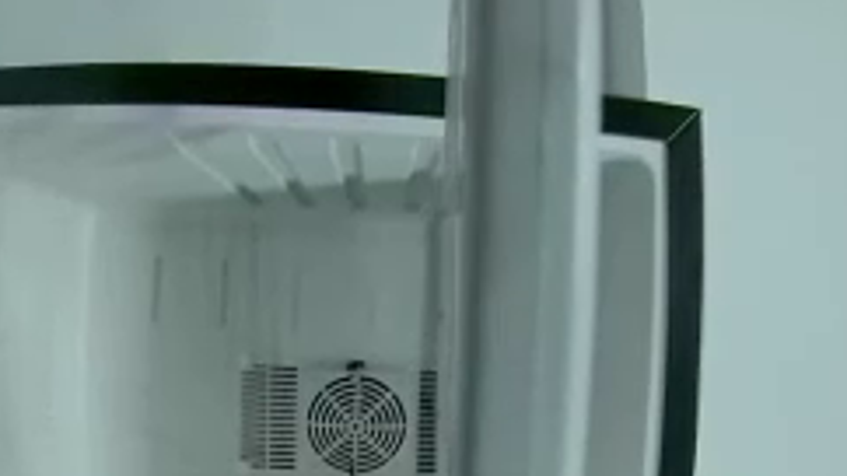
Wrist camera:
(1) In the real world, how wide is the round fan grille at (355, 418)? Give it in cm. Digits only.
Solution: 8.0
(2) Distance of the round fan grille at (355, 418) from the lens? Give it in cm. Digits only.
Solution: 42.8
